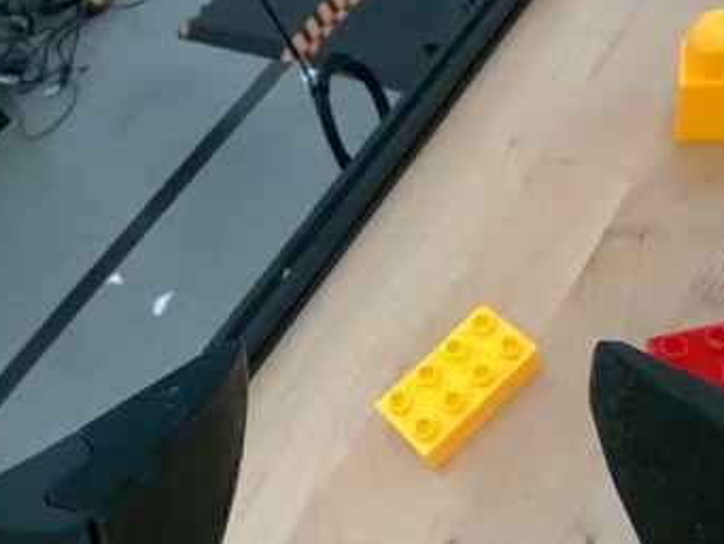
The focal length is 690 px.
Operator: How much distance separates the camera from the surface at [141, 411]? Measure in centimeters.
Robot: 8.1 cm
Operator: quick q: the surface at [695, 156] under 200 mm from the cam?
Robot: No
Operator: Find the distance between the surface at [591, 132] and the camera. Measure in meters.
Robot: 0.352 m
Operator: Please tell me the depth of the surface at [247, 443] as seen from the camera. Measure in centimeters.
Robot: 31.6 cm
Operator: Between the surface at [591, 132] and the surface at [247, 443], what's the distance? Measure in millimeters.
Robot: 229 mm
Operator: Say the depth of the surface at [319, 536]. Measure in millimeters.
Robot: 283 mm
